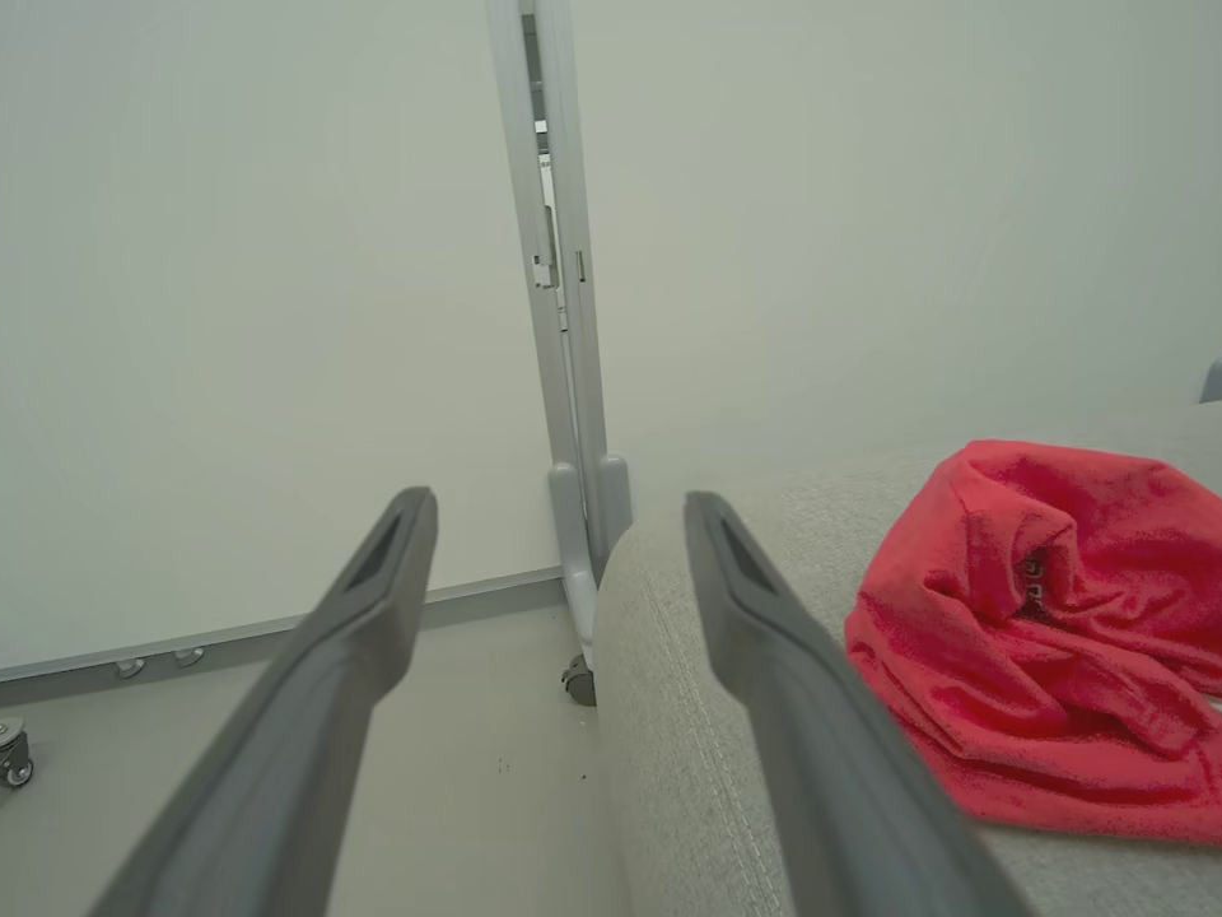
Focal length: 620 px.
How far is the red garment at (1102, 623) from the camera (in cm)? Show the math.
Real span ≈ 13.7 cm
Edges: (1077, 830), (1124, 456)
Span in pixels = √((1124 − 1077)² + (830 − 456)²) = 377 px
Distance = focal length × real span ÷ span in pixels = 620 × 13.7 ÷ 377 = 22.5 cm
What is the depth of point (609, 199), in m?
0.70
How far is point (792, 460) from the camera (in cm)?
84.3
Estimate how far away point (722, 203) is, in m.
0.71
